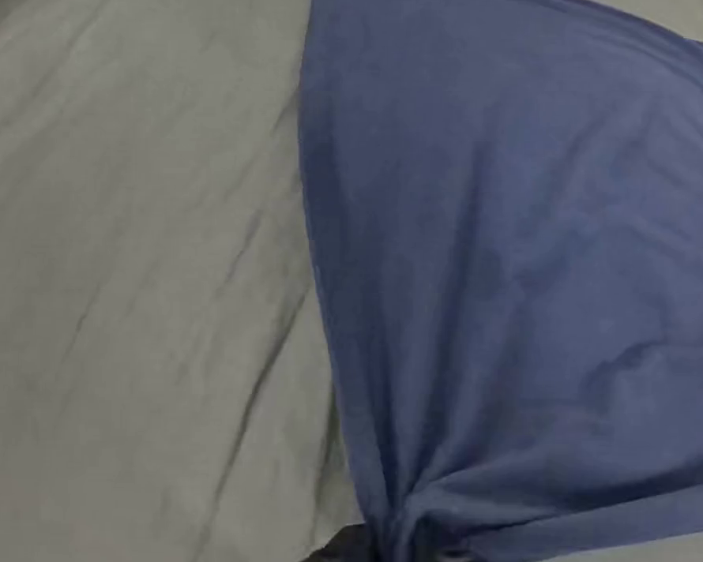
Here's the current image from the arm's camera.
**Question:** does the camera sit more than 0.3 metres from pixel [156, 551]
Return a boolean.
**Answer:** false

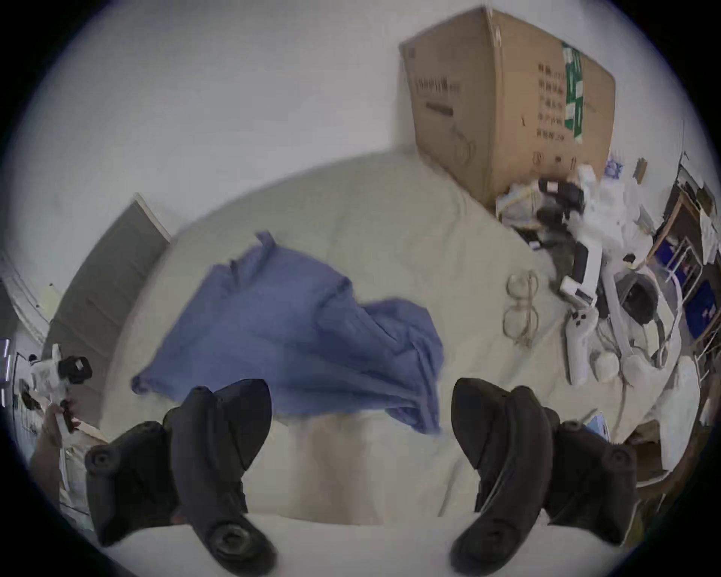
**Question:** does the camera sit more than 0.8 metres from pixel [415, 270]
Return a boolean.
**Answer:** false

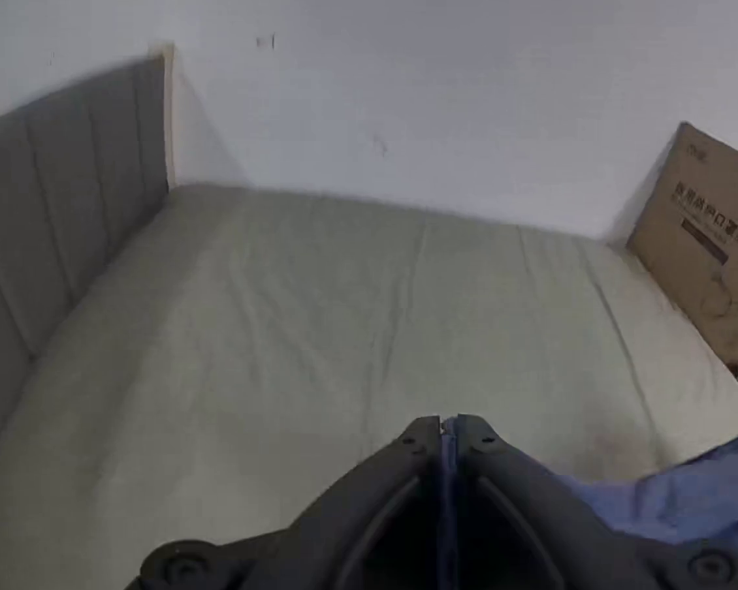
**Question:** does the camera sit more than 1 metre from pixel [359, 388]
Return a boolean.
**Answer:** false

